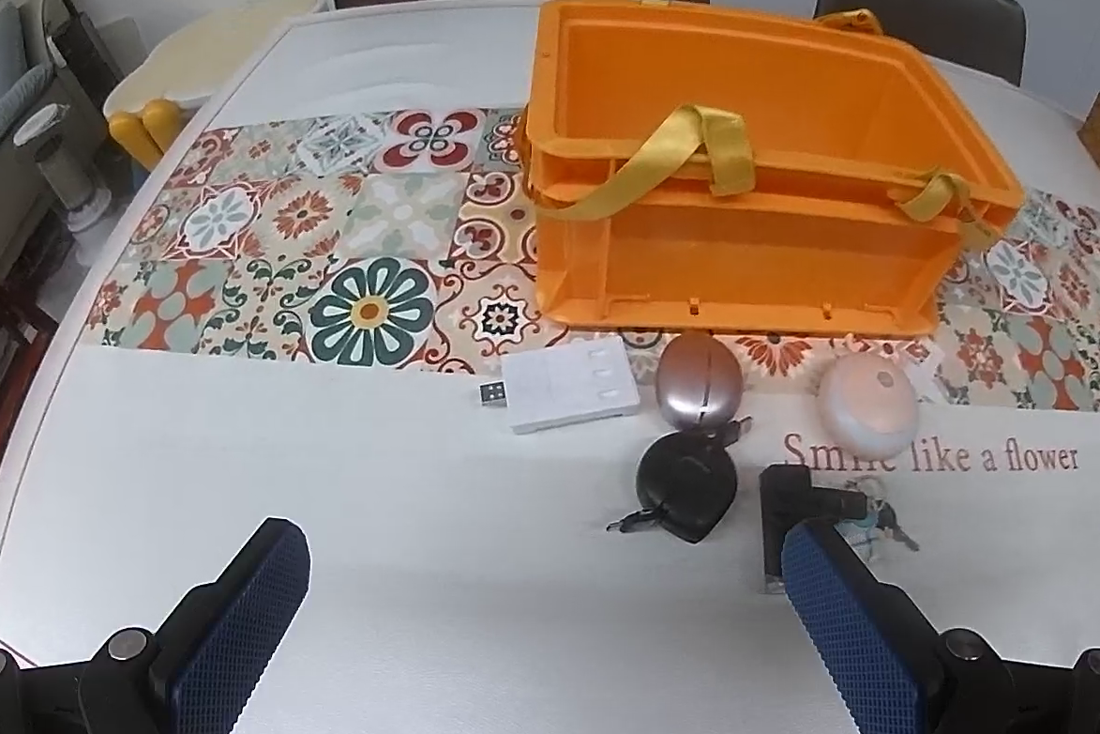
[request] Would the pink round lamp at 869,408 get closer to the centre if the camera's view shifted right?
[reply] Yes
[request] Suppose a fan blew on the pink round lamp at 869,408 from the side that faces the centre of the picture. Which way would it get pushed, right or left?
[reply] Right
